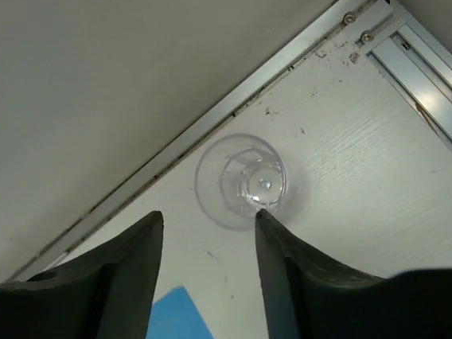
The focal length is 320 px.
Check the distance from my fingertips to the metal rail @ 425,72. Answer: 11.0 in
